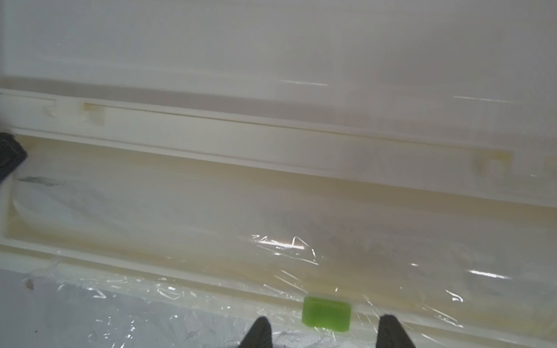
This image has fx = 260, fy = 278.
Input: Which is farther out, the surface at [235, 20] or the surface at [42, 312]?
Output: The surface at [42, 312]
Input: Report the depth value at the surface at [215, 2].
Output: Approximately 12.7 centimeters
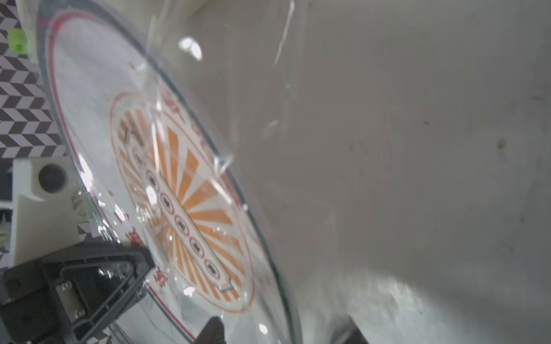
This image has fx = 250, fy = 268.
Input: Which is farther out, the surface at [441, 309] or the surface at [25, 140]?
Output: The surface at [25, 140]
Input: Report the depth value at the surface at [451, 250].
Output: Approximately 9.9 centimeters
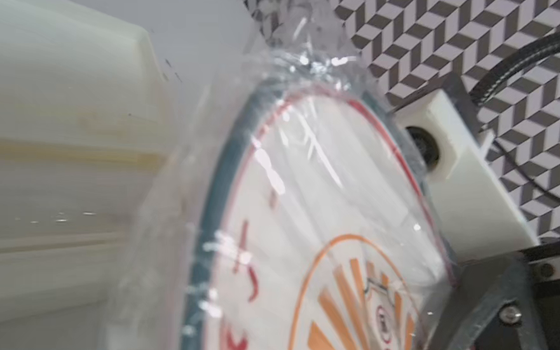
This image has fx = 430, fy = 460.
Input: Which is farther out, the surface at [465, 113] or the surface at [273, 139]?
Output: The surface at [465, 113]
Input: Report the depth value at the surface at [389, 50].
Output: Approximately 70.1 centimeters
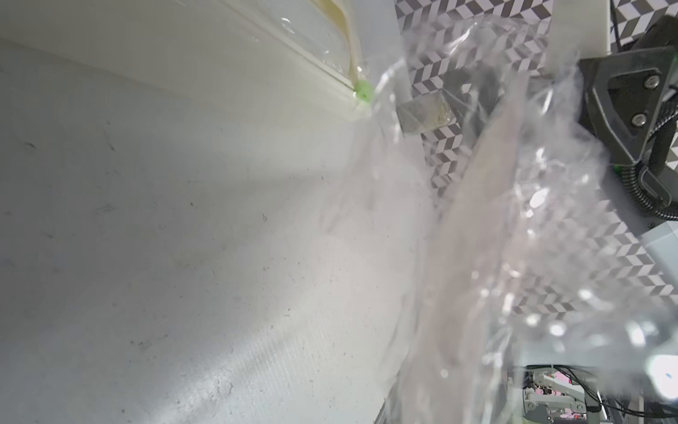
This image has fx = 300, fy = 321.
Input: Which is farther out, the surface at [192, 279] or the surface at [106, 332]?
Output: The surface at [192, 279]
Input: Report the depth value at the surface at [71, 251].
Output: Approximately 15.9 centimeters
